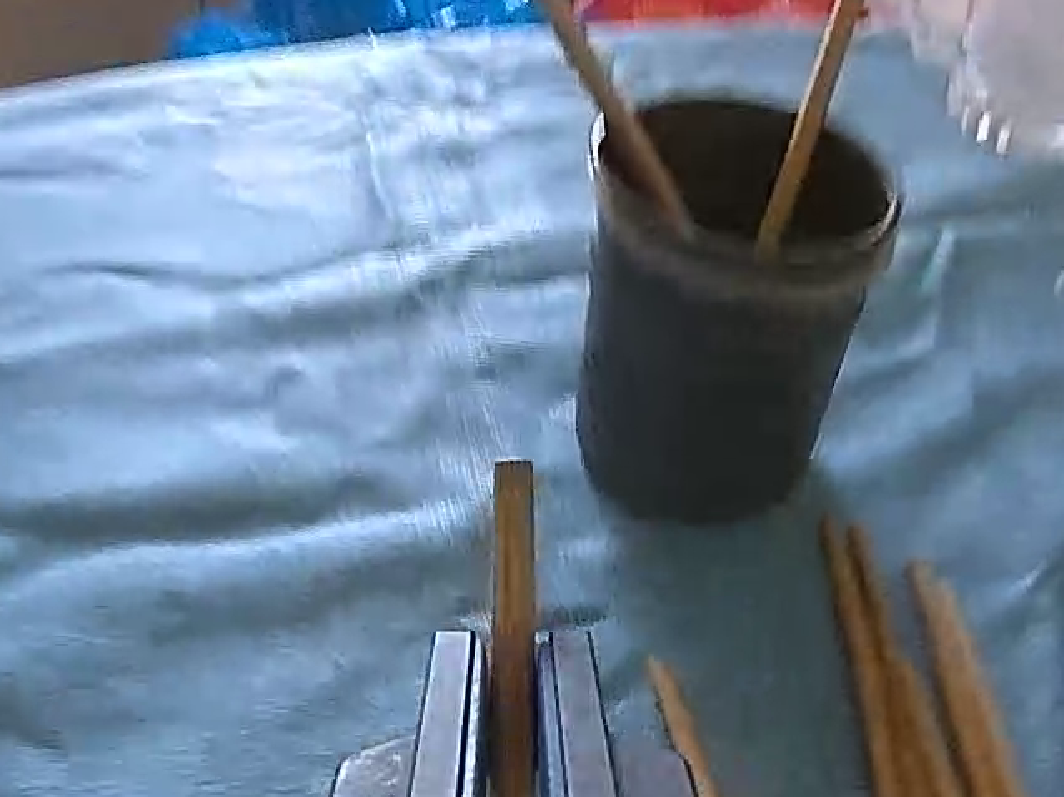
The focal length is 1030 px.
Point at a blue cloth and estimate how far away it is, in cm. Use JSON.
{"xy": [72, 523], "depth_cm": 29.0}
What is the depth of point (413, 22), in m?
0.747
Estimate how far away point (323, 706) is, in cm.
25.2
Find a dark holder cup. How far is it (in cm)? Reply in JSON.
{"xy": [710, 365], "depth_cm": 25.5}
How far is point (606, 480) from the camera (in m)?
0.303
